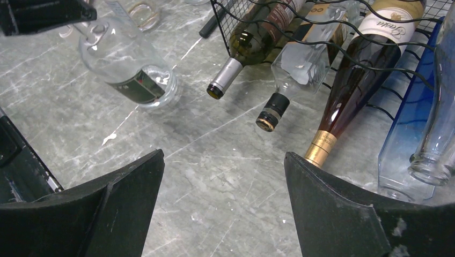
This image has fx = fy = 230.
Centering the tool tip on the slender amber wine bottle located at (357, 83) calls for a sideways translation of 19 centimeters to the right.
